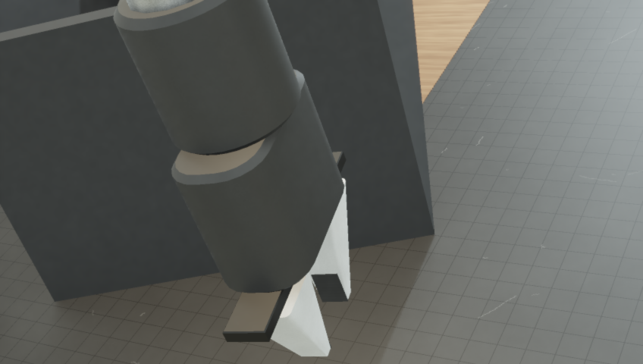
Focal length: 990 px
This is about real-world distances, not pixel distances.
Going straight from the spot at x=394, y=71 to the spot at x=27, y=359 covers 34.1cm.
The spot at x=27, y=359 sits 72.8cm from the camera.
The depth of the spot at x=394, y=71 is 64.4cm.
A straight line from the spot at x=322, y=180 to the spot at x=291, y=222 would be 3.5cm long.
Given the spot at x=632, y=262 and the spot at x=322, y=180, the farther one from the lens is the spot at x=632, y=262.
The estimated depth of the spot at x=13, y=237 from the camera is 86.5cm.
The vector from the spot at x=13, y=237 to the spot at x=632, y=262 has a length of 51.9cm.
